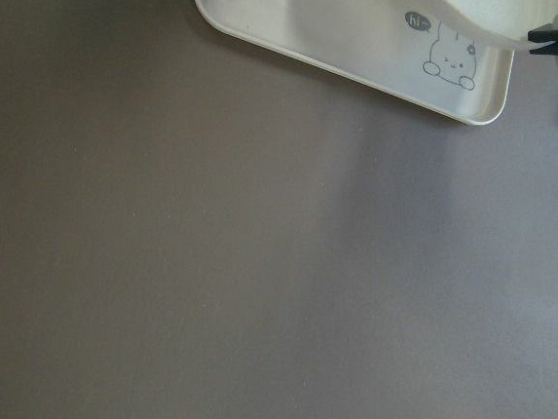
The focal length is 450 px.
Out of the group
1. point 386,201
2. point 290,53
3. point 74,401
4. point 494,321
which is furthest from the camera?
point 494,321

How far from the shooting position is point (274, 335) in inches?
14.46

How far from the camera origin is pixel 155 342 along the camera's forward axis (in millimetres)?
337

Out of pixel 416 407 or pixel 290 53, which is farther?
pixel 416 407

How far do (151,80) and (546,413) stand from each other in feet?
1.611

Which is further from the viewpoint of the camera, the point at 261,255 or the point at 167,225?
the point at 261,255

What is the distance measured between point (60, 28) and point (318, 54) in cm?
20.1

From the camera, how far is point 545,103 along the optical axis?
1.549 ft

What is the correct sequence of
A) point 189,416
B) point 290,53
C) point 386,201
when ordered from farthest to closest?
point 386,201, point 290,53, point 189,416

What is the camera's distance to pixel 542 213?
0.465 meters

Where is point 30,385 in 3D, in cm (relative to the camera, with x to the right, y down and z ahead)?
(-17.1, 12.1, 30.9)

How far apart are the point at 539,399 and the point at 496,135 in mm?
267

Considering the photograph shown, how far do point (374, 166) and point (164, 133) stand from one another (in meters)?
0.183

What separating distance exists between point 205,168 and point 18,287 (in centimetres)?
15.6

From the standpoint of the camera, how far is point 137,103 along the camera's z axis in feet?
1.108

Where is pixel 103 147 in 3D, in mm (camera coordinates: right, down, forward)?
(-128, -45, 329)

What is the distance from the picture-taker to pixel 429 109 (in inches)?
16.43

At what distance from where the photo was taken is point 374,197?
1.318ft

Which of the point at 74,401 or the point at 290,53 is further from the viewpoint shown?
the point at 290,53

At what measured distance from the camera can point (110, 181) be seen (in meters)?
0.330

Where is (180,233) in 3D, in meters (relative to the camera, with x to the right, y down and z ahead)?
(-0.075, 0.018, 0.345)

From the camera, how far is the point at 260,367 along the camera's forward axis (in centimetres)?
36.3

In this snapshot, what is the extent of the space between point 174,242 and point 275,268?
0.084 m
